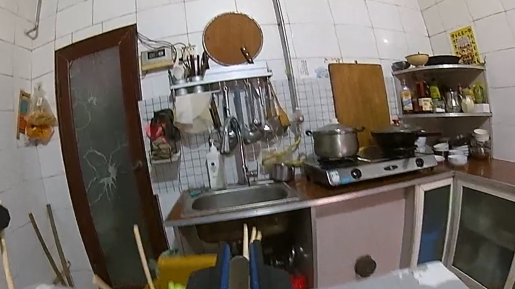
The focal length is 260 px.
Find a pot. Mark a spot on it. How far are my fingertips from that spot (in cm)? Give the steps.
Where the fingertips would meet: at (239, 251), depth ~ 12.9 cm
Pot: at (334, 141), depth ~ 121.6 cm
Ahead = object depth - fingertip depth = 121.6 - 12.9 = 108.7 cm
Right of the fingertips ~ 47.5 cm
Down from the fingertips ~ -22.5 cm
Straight-line distance = sqrt(ahead**2 + right**2 + down**2) = sqrt(108.7**2 + 47.5**2 + (-22.5)**2) = 120.7 cm
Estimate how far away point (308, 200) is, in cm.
105.7
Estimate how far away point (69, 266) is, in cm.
164.7
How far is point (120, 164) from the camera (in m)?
1.56
